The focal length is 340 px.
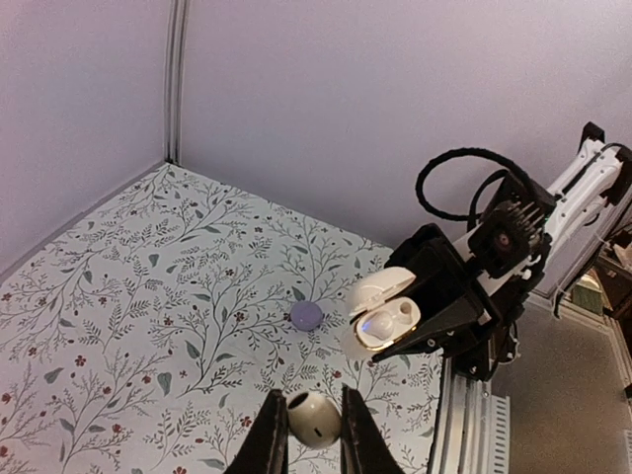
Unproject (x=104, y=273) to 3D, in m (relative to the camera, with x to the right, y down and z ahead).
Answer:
(-0.341, 0.066, 0.477)

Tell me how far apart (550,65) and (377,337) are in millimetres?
583

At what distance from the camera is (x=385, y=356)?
0.197m

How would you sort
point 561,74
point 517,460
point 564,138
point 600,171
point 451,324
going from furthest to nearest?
point 564,138
point 561,74
point 517,460
point 600,171
point 451,324

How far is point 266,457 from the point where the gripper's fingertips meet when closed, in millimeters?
36

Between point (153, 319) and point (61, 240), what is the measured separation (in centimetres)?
26.4

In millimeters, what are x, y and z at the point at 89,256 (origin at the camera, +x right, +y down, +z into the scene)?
(-385, 41, 493)

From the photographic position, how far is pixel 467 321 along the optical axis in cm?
20.9

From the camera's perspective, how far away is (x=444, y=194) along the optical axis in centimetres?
64.5

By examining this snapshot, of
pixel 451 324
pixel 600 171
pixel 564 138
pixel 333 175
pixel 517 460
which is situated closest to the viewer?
pixel 451 324

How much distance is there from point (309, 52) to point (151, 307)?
1.740ft

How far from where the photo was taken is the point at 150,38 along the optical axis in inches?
22.59

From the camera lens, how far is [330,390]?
41.9cm

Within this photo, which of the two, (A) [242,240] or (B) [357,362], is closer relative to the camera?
(B) [357,362]

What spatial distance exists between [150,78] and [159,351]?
0.569m

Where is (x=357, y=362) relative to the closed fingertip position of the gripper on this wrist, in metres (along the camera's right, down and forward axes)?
(0.065, 0.137, 0.367)

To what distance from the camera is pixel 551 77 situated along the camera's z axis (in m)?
0.452

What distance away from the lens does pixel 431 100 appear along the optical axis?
56.1cm

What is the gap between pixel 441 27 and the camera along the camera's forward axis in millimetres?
483

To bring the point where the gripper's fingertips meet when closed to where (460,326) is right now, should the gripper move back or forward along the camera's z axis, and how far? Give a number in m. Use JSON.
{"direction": "forward", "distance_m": 0.115}

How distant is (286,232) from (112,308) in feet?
1.157

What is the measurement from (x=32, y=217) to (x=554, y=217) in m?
0.803

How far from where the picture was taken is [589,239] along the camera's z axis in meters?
0.567

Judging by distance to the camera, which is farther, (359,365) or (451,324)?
(359,365)

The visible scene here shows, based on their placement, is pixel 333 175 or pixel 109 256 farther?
pixel 333 175

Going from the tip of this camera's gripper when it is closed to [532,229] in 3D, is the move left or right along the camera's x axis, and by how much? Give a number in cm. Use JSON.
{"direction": "right", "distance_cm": 12.7}

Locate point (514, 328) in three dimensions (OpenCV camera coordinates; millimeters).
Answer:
(393, 187, 560)
